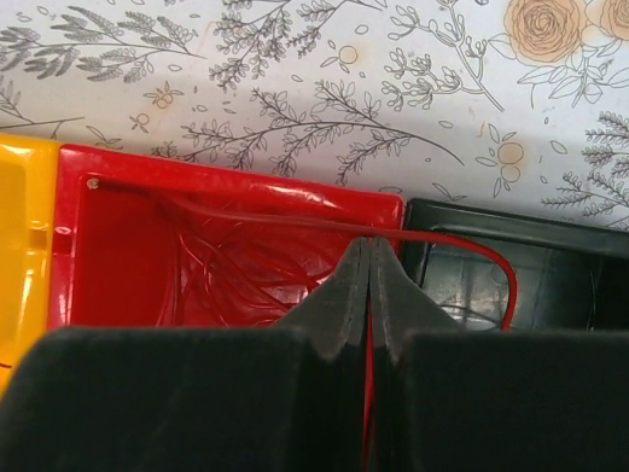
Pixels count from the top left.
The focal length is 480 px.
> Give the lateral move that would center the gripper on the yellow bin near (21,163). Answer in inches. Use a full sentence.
The left/right gap between the gripper fingers and the yellow bin near (21,163) measures 4.8 in left.
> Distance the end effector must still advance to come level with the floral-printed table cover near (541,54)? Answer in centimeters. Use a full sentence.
The remaining forward travel before the fingers are even with the floral-printed table cover near (541,54) is 11.7 cm.
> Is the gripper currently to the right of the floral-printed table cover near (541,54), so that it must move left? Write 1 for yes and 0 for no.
0
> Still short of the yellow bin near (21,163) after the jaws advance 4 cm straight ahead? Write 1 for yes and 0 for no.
0
